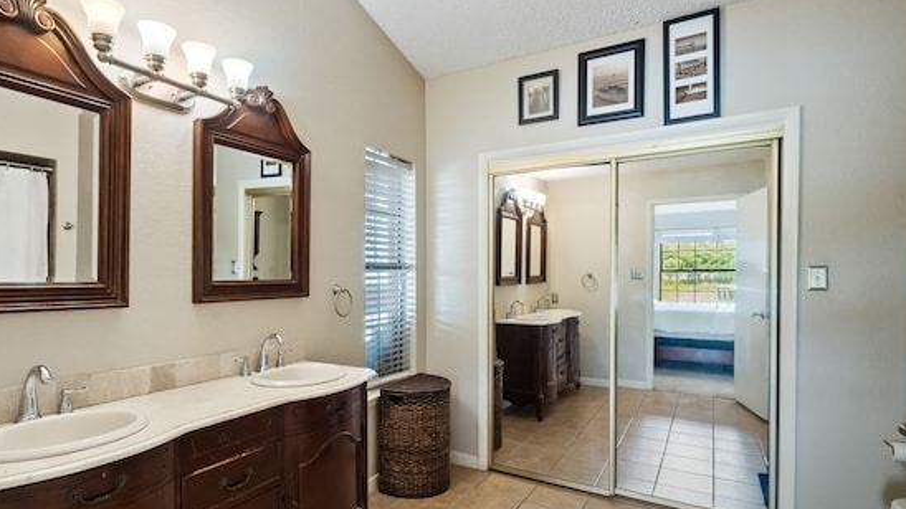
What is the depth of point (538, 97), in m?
3.18
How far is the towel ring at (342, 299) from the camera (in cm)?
288.2
